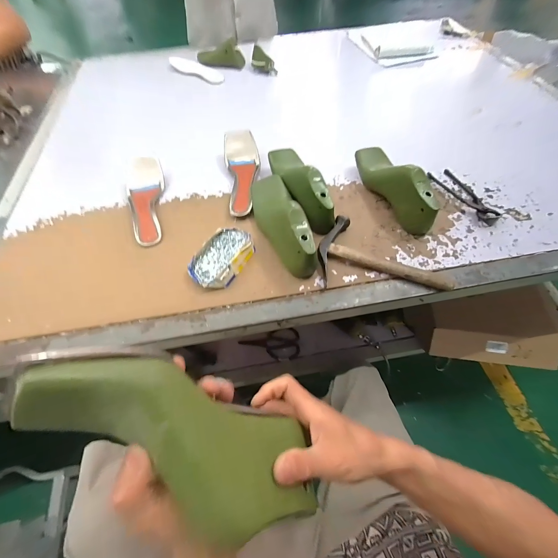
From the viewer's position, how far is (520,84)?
0.906 m

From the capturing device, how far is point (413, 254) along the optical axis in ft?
1.664

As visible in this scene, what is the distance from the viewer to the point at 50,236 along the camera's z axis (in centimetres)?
55.6

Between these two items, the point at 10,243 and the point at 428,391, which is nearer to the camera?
the point at 10,243

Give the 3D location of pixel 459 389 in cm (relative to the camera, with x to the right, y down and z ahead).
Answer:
(69.3, 42.5, 105.2)

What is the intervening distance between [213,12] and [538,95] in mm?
1144

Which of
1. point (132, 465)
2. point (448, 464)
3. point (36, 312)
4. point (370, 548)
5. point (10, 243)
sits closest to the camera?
point (132, 465)

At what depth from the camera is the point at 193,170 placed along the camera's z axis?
659 mm

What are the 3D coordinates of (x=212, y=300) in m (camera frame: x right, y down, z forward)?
(-0.116, 0.037, 0.471)

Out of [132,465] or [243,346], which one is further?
[243,346]

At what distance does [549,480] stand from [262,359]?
3.230 feet

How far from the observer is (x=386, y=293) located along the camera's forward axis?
46.2 centimetres

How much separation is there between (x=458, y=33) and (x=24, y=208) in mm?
1515

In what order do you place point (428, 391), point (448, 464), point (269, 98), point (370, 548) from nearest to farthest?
1. point (448, 464)
2. point (370, 548)
3. point (269, 98)
4. point (428, 391)

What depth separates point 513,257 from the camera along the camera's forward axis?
495 millimetres

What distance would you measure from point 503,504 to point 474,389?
38.29 inches

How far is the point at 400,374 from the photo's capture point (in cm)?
108.4

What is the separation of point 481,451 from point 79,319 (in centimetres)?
124.1

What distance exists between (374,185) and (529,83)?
78.9 centimetres

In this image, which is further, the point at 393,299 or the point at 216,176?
the point at 216,176

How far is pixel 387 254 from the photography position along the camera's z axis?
506 mm

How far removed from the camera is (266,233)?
1.744ft

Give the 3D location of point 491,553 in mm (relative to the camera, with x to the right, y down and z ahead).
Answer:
(207, 268, 266)
